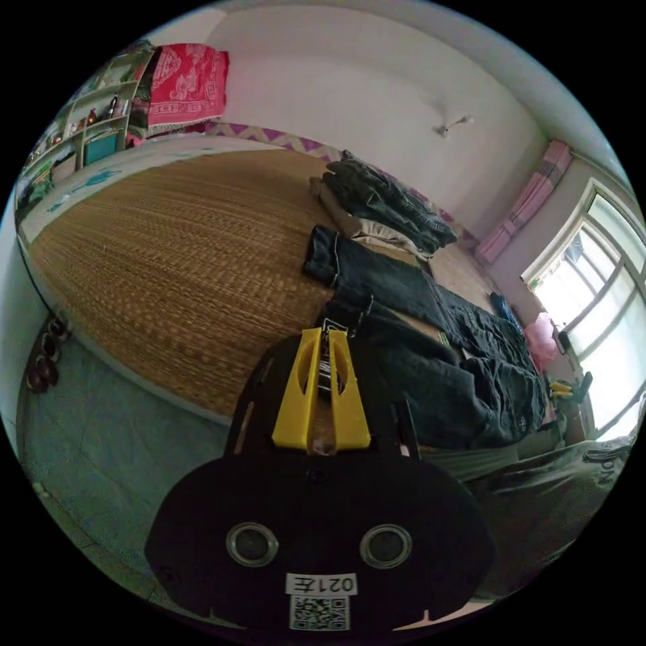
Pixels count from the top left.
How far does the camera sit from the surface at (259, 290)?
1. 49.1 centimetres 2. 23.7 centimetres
2
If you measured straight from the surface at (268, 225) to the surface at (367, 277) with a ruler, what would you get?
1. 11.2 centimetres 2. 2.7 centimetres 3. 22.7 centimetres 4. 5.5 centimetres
3
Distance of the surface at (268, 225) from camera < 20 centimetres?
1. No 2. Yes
1
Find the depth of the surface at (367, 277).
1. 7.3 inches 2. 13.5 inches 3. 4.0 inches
2
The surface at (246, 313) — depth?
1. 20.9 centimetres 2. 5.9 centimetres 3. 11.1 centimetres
1
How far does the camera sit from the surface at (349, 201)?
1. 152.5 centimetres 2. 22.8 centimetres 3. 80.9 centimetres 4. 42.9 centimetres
4
